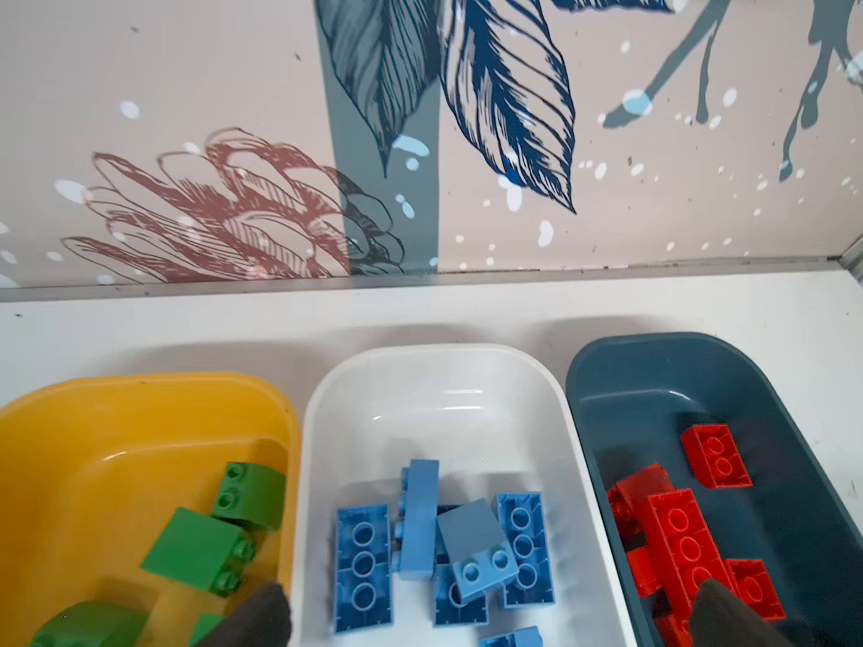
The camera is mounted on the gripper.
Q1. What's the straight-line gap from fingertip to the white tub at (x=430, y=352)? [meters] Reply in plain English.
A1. Looks like 0.200 metres.

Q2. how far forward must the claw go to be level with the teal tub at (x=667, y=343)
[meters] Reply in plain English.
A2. Something like 0.236 metres.

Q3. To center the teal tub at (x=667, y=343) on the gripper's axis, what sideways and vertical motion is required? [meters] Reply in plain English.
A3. It's 0.145 metres right and 0.048 metres down.

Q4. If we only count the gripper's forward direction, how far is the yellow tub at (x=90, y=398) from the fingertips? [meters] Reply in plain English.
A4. Roughly 0.145 metres.

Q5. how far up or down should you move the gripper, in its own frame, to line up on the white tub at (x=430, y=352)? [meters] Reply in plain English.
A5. You'd move 0.034 metres down.

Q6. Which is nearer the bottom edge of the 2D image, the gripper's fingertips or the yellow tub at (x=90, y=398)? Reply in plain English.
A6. The gripper's fingertips are nearer the bottom of the 2D image than the yellow tub at (x=90, y=398).

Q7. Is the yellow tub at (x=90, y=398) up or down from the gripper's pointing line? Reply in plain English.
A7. You'd move down.

